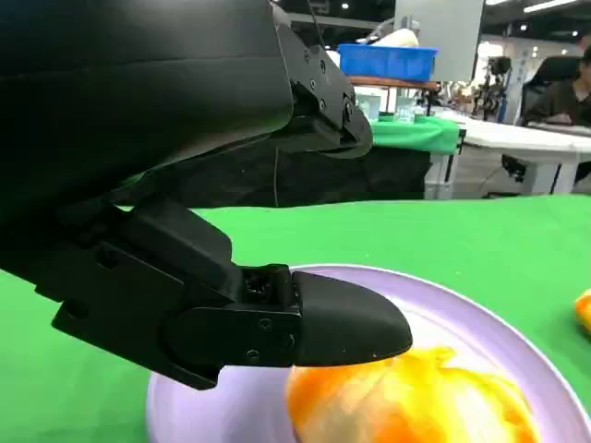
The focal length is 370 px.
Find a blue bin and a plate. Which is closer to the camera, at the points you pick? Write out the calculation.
Blue bin: pixel (364, 60), depth ≈ 90.4 cm
Plate: pixel (245, 410), depth ≈ 16.9 cm
Depths: 16.9 < 90.4
Closer to the camera: plate
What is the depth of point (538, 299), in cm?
29.7
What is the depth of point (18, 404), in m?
0.18
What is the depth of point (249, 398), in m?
0.17
